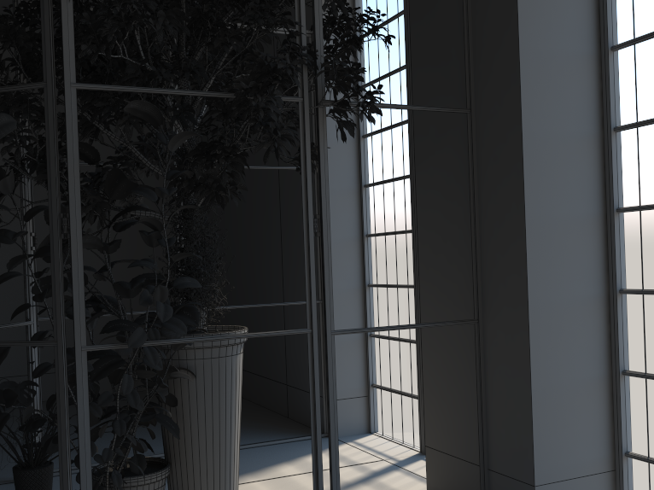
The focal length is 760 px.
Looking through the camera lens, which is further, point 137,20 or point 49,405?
point 49,405

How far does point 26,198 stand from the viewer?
15.1ft

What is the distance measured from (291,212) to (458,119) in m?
2.93

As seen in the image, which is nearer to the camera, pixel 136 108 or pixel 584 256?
pixel 136 108

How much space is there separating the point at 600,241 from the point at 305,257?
1.57 m

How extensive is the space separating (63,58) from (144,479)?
219cm

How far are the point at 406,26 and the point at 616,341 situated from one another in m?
2.93

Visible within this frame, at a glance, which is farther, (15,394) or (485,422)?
(485,422)

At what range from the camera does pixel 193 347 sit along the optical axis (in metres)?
4.11

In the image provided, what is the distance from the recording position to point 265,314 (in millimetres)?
7637

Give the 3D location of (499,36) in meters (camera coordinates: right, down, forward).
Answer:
(0.88, -1.06, 3.91)

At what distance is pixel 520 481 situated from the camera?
3824mm

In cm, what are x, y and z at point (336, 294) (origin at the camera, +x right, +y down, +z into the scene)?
(8, 42, 632)

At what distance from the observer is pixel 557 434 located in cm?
380

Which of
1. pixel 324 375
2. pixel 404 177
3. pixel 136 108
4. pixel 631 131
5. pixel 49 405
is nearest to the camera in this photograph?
pixel 136 108

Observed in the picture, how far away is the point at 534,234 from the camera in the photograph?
3.78 metres

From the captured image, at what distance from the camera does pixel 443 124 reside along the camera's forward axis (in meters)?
4.38

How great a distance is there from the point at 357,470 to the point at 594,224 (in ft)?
7.96

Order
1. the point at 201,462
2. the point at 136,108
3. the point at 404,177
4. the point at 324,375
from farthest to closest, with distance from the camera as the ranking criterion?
1. the point at 324,375
2. the point at 404,177
3. the point at 201,462
4. the point at 136,108

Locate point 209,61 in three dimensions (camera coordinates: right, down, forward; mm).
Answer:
(-684, -1070, 4439)

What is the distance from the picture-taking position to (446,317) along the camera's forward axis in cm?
438

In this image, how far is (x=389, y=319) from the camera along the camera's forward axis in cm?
611

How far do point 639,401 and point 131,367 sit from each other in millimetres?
2690
